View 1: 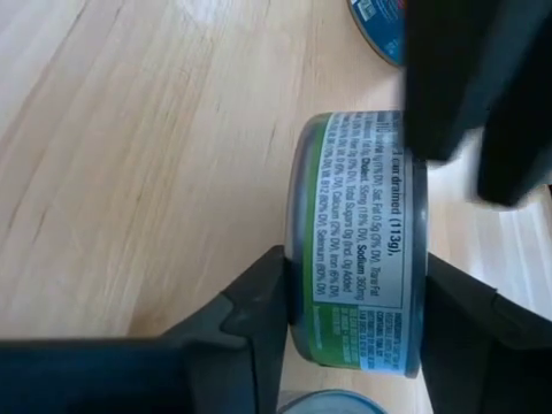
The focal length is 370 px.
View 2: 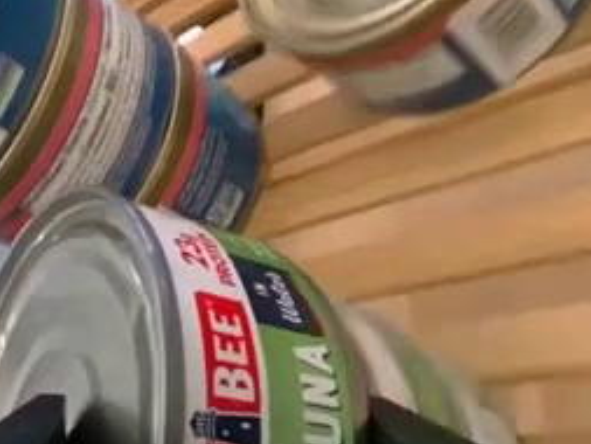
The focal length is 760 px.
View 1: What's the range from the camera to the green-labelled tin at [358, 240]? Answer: 8.8 cm.
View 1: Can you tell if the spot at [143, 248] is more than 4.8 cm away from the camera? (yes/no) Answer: Yes.
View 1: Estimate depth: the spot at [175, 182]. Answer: Somewhere near 12.8 cm.
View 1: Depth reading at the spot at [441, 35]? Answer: About 6.3 cm.
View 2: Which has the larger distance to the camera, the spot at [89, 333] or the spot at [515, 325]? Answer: The spot at [515, 325] is further.
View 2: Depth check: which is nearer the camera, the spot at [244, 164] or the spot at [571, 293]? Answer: The spot at [571, 293] is nearer the lens.
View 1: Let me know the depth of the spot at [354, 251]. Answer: About 8.8 cm from the camera.
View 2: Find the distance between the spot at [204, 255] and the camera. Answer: 9.6 cm or so.
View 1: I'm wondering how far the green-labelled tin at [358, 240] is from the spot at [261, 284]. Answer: Roughly 2.5 cm.
